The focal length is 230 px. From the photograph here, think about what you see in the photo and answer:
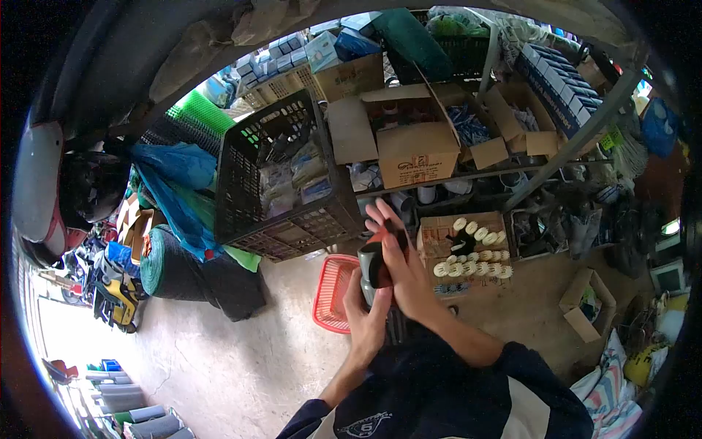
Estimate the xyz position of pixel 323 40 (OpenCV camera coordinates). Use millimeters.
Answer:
(-114, -655, 596)

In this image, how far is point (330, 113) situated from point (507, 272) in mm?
979

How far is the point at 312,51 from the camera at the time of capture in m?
0.629

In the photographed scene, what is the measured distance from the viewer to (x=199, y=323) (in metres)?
1.646

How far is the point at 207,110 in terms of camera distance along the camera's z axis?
118.2 cm

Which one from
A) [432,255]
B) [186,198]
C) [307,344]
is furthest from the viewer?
[307,344]

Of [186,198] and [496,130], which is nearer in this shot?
[186,198]

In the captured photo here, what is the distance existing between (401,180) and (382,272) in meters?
0.474

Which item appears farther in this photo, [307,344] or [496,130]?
[307,344]

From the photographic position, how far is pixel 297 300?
1.511 meters

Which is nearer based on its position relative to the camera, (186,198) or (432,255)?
(186,198)

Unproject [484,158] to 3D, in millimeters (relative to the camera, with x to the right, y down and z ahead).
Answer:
(416, -212, 617)

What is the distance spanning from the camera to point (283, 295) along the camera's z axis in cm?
153.3

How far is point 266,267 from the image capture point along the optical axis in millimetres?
1610

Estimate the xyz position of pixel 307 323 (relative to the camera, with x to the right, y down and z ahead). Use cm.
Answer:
(-34.3, 70.6, 146.3)

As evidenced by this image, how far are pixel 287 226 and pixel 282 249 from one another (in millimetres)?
179

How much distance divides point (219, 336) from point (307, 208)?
1878 millimetres

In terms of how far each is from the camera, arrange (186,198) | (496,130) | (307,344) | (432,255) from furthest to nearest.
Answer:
(307,344) → (432,255) → (496,130) → (186,198)

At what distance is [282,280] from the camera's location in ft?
5.146

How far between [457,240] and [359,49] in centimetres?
99.9

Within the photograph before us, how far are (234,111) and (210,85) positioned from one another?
2.792ft

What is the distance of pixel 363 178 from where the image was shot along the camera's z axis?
2.684 feet

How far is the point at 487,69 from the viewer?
2.073 feet
